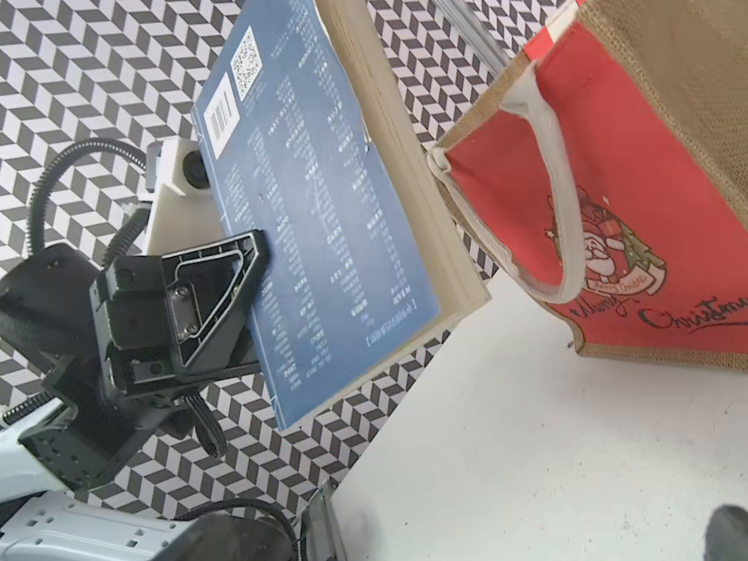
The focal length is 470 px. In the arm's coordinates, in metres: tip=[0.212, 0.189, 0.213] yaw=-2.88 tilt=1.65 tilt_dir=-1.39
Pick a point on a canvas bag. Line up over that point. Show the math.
Canvas bag: pixel (687, 169)
Where the gripper would land: below the image
Offset right in the image: about 0.115 m
Offset up in the image: about 0.166 m
Image right, in the arm's axes = (cos(yaw), sin(yaw)) = (cos(-2.88), sin(-2.88)) = (-0.966, -0.259)
Image up, in the arm's axes = (-sin(yaw), cos(yaw)) = (0.259, -0.966)
Move = offset right * image right + offset up * image up = 0.115 * (-0.966, -0.259) + 0.166 * (0.259, -0.966) = (-0.068, -0.190) m
Goal = tip + move = (0.212, 0.189) + (-0.068, -0.190) = (0.144, -0.001) m
Length of the move = sqrt((-0.068)^2 + (-0.190)^2) = 0.202 m
Lined up before moving (within 0.02 m)? 0.202 >= 0.02, so no
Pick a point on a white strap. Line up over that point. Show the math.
White strap: pixel (522, 102)
Where the gripper would land: below the image
Offset right in the image: about 0.076 m
Offset up in the image: about 0.188 m
Image right, in the arm's axes = (cos(yaw), sin(yaw)) = (cos(-2.88), sin(-2.88)) = (-0.966, -0.259)
Image up, in the arm's axes = (-sin(yaw), cos(yaw)) = (0.259, -0.966)
Move = offset right * image right + offset up * image up = 0.076 * (-0.966, -0.259) + 0.188 * (0.259, -0.966) = (-0.025, -0.201) m
Goal = tip + move = (0.212, 0.189) + (-0.025, -0.201) = (0.187, -0.012) m
Length of the move = sqrt((-0.025)^2 + (-0.201)^2) = 0.203 m
Lined up before moving (within 0.02 m)? 0.203 >= 0.02, so no
